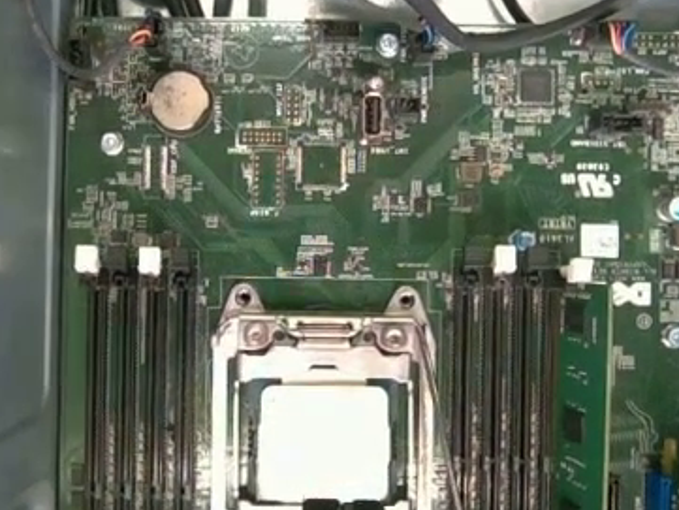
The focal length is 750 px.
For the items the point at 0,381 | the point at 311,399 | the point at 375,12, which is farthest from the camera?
the point at 375,12

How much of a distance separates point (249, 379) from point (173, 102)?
96 millimetres

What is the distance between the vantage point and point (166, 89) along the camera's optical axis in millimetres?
248

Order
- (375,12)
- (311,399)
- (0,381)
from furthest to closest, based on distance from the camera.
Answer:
(375,12), (311,399), (0,381)

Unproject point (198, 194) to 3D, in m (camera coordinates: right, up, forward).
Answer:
(-0.049, 0.021, 0.255)

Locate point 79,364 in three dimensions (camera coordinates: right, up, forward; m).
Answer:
(-0.089, -0.037, 0.252)

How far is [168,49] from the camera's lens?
254 millimetres

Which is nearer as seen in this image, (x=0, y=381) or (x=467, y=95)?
(x=0, y=381)

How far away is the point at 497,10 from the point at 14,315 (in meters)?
0.196

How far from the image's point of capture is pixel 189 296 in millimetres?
252

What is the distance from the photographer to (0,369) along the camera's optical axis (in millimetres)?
208

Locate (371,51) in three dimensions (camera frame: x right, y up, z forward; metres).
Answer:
(0.011, 0.070, 0.258)

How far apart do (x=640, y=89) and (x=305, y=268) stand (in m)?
0.131

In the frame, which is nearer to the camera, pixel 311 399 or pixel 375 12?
pixel 311 399

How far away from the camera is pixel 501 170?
0.259 m

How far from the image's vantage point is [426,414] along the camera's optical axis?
256 millimetres

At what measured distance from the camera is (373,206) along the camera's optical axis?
0.846ft

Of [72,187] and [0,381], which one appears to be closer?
[0,381]

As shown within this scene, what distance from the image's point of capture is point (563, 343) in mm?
249

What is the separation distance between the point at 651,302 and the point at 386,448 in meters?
0.105

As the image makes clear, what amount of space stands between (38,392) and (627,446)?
199mm

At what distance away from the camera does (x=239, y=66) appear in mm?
256

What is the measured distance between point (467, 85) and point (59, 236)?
0.149 m
